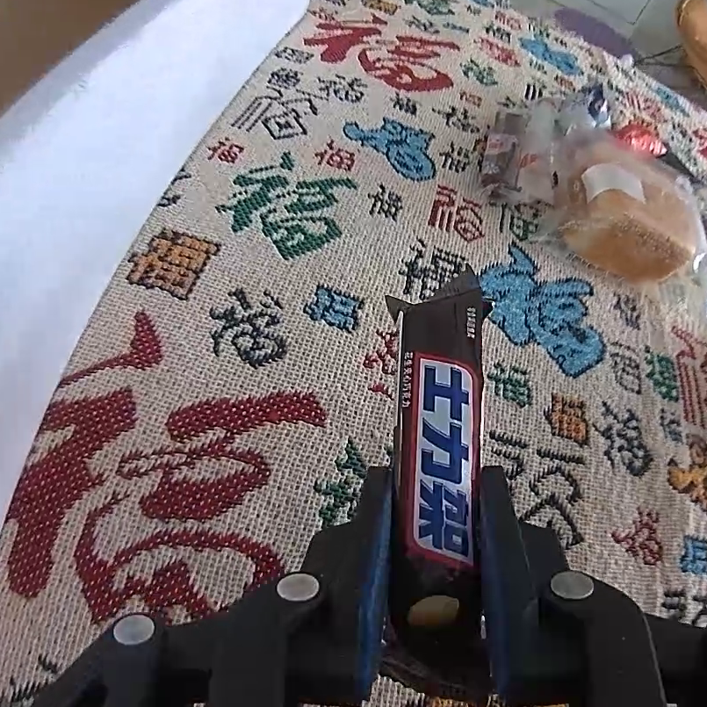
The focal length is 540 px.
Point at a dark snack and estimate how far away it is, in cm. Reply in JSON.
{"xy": [436, 602], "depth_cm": 9.0}
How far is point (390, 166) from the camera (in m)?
0.29
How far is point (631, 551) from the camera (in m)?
0.21
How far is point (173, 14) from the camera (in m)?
0.15
